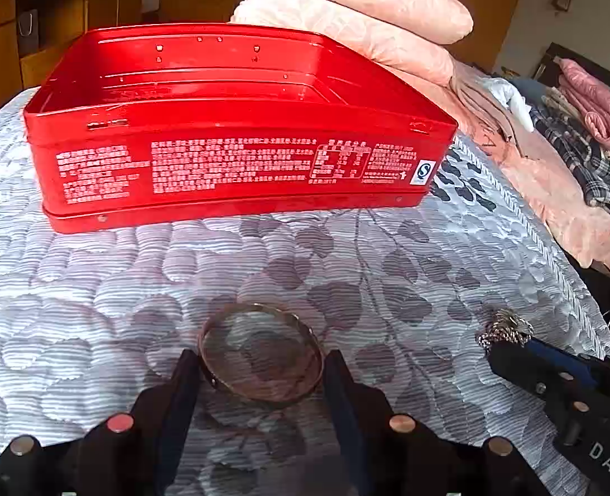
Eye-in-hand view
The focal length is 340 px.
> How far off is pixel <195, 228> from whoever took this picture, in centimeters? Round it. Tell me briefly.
Pixel <195, 228> appears at a camera distance of 17 cm.
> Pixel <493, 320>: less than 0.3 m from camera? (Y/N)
Y
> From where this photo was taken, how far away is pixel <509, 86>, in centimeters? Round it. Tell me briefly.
The z-distance from the camera to pixel <509, 86> is 90 cm.
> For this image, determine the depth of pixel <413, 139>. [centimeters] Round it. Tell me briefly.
Seen from the camera, pixel <413, 139> lies at a depth of 19 cm.
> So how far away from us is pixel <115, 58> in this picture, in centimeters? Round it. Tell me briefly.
In this image, the depth of pixel <115, 58> is roughly 27 cm.
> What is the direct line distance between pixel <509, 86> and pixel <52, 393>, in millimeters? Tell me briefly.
Pixel <52, 393> lies at a distance from pixel <509, 86> of about 1264 mm.
